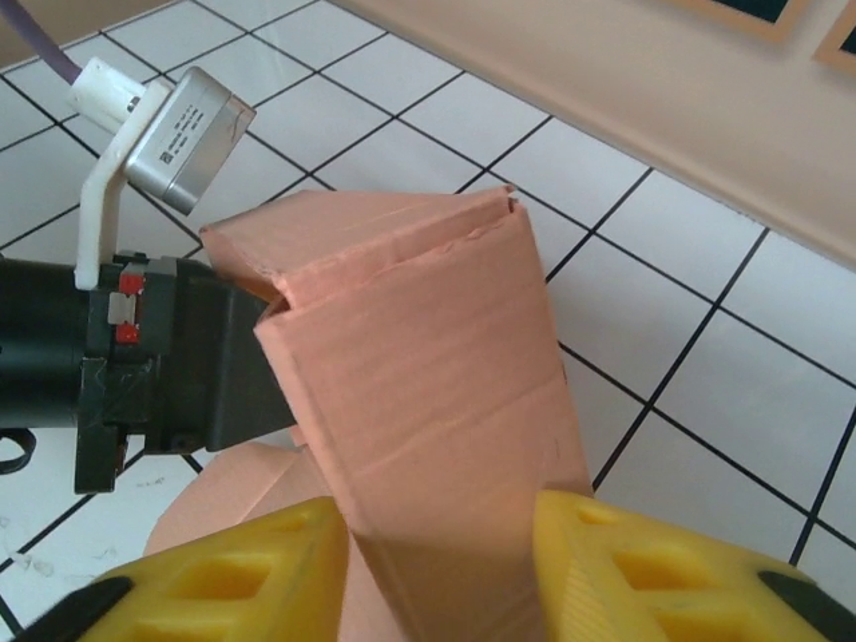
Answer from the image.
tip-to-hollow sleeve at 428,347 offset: 0.2 cm left, 3.4 cm up and 0.1 cm forward
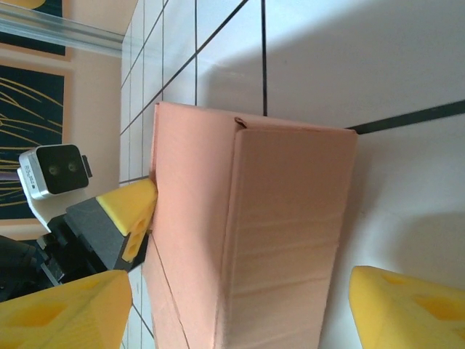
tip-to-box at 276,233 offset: 1.2 cm right, 1.6 cm up and 0.6 cm forward
